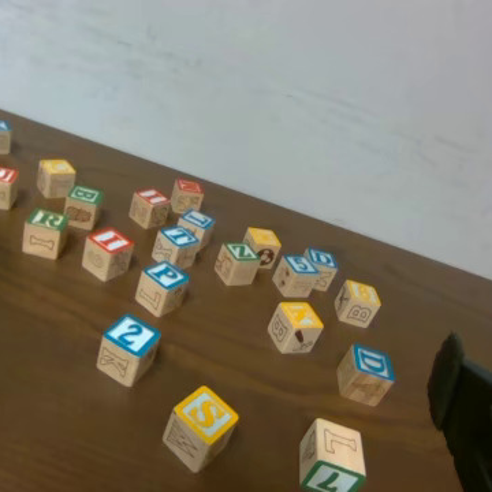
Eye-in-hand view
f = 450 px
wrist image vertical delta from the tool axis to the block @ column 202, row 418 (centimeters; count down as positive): 12.5
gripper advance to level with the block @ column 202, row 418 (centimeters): 11.7
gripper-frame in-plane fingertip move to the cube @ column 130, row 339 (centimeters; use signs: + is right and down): [-4.6, 10.5]
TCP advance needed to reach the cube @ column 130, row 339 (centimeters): 16.5
